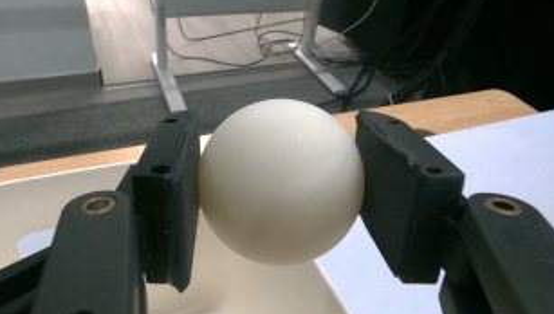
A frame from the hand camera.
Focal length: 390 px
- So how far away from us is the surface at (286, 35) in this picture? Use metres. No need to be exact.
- Estimated at 2.41 m.
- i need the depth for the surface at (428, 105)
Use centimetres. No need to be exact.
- Roughly 64 cm.
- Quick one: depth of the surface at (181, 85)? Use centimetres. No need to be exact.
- I'd estimate 182 cm.
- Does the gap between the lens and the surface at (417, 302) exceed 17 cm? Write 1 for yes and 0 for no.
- 1
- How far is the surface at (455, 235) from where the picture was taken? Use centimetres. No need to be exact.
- It's about 8 cm away.
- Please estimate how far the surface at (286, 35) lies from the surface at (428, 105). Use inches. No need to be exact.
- It's about 75 in.
